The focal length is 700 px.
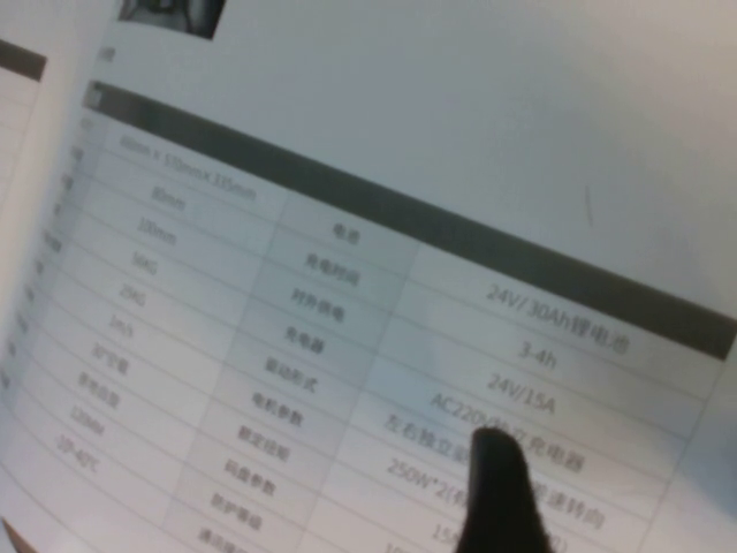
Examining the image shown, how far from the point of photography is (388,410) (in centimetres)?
14.1

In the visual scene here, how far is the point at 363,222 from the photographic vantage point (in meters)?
0.145

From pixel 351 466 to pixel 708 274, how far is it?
3.03 inches

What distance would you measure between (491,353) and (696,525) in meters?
0.047

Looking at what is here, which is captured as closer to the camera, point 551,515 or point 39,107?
point 551,515

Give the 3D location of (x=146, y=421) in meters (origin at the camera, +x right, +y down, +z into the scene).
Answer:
(-0.050, 0.030, 0.160)

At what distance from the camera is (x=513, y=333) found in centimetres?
13.6

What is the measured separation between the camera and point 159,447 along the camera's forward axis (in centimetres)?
15.8

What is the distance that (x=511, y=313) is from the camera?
13.6 cm

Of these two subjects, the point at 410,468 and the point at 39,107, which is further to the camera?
the point at 39,107

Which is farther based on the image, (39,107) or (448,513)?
(39,107)

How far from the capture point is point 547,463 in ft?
0.436

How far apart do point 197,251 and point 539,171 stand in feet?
0.251

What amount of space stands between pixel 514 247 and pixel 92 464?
10.9 cm

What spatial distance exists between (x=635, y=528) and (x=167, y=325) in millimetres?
105

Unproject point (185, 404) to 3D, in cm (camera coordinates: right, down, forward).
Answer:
(-4.0, 2.5, 15.6)

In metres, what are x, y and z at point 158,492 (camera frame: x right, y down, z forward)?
(-0.047, 0.045, 0.157)

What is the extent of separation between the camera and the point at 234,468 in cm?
15.1

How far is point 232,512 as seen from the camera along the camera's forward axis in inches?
5.92

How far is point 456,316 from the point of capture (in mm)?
139
